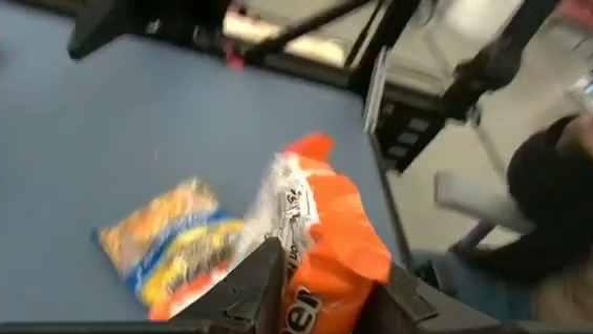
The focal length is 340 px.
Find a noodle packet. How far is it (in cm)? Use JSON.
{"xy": [168, 245], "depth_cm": 34.1}
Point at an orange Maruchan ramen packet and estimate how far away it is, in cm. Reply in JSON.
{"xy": [309, 208], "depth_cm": 9.1}
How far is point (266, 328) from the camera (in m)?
0.070
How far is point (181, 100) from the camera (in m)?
0.524
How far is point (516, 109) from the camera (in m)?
2.869
